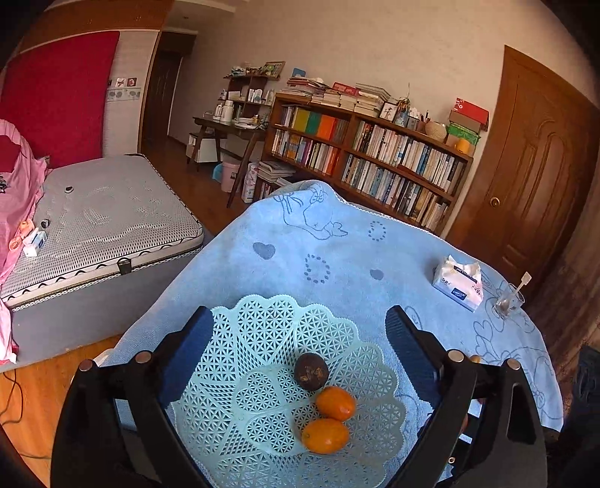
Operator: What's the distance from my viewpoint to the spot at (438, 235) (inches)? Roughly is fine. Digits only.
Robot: 49
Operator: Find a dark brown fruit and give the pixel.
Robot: (311, 371)
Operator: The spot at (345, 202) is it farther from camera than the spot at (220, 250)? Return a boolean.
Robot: true
